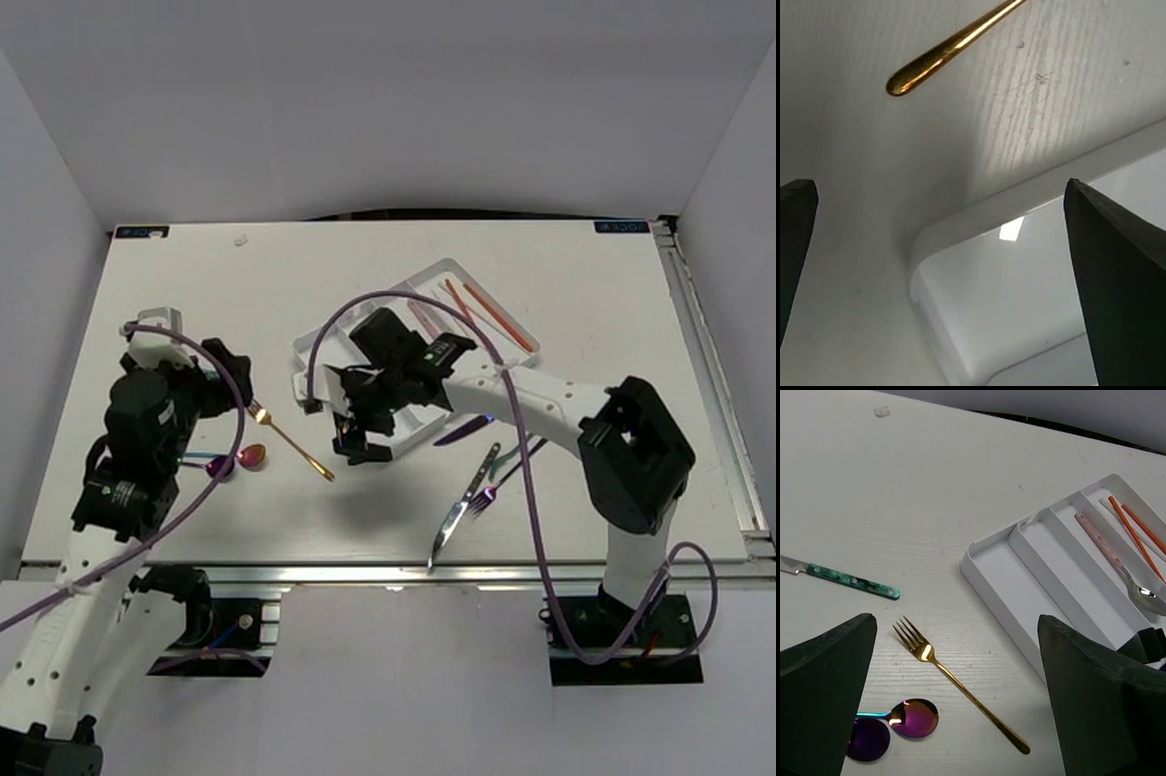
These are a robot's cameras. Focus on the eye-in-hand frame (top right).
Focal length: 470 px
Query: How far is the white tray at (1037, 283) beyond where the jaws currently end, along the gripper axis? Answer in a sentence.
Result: In the gripper's forward direction, the gap from the tips to the white tray at (1037, 283) measures 1.7 centimetres.
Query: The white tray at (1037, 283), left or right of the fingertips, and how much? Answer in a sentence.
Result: Relative to the jaws, the side-to-side position of the white tray at (1037, 283) is 4.8 centimetres right.
